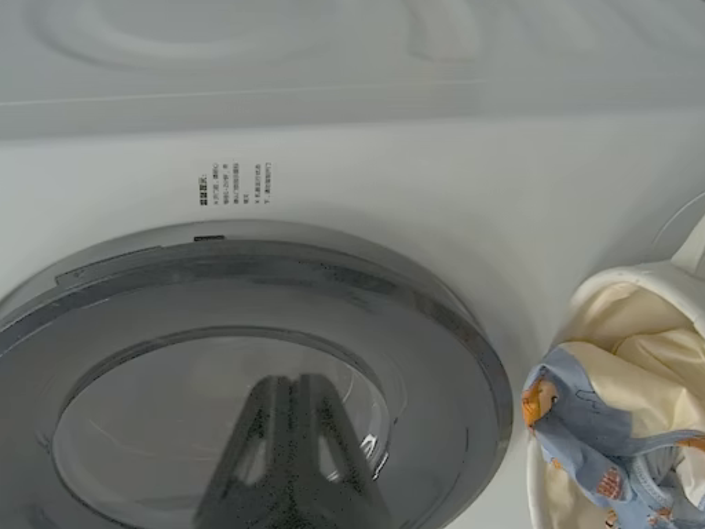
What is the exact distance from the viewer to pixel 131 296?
0.432m

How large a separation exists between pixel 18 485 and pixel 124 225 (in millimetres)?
283

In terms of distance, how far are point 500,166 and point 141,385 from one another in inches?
12.92

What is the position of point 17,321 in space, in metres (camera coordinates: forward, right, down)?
(0.430, -0.223, 0.038)

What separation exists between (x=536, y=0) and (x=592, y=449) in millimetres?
397

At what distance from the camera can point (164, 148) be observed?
1.349 ft

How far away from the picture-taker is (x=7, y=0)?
0.573 meters

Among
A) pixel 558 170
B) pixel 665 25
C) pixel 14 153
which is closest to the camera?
pixel 14 153

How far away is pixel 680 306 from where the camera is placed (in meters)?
0.404

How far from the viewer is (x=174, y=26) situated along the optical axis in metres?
0.537

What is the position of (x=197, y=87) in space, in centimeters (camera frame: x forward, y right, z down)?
(45.5, -10.6, -11.9)

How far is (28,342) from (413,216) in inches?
10.98

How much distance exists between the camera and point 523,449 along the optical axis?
689 millimetres

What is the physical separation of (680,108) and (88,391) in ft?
1.576

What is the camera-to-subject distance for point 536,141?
46.5 centimetres

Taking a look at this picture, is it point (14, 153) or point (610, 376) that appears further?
point (610, 376)

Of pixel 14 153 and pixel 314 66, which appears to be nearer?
pixel 14 153

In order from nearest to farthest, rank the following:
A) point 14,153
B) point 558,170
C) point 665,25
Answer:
point 14,153, point 558,170, point 665,25

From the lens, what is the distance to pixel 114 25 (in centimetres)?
53.5

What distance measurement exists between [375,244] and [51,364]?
250 millimetres

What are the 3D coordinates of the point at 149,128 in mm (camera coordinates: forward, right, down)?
(410, -125, -83)

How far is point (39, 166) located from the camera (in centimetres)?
40.3

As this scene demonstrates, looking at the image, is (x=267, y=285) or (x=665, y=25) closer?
(x=267, y=285)
